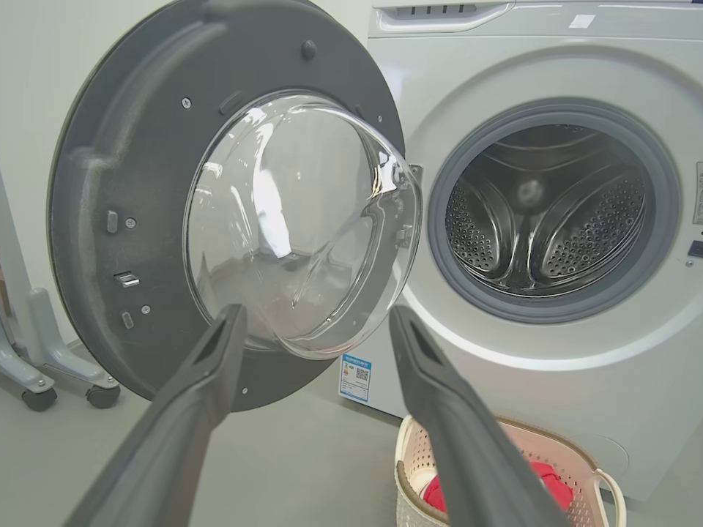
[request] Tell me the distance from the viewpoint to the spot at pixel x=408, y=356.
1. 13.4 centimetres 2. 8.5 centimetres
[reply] 2
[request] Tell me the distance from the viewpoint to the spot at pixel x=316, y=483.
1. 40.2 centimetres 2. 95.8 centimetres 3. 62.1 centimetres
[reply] 3
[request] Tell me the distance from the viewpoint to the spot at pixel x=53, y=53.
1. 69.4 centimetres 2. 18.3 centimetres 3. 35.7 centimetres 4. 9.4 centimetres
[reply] 1
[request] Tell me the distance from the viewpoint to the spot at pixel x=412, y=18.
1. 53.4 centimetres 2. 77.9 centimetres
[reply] 1
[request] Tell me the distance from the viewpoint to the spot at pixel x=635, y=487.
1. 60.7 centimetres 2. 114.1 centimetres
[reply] 1
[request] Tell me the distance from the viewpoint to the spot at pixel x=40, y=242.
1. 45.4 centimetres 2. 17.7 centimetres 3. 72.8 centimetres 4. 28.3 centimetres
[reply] 3
